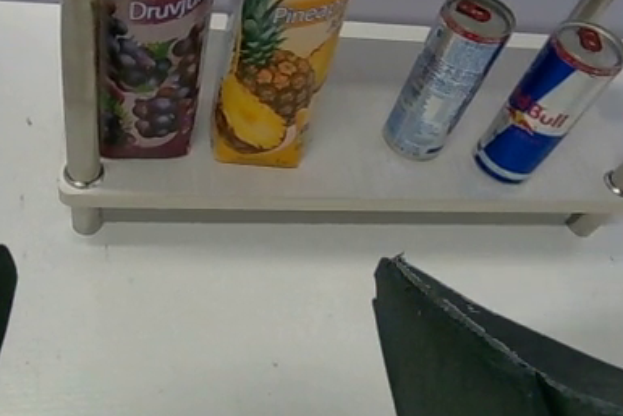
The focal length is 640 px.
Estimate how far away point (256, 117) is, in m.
0.45
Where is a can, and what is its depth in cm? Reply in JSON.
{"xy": [470, 34], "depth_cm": 43.3}
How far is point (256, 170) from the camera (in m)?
0.50
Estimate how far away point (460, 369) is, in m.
0.10
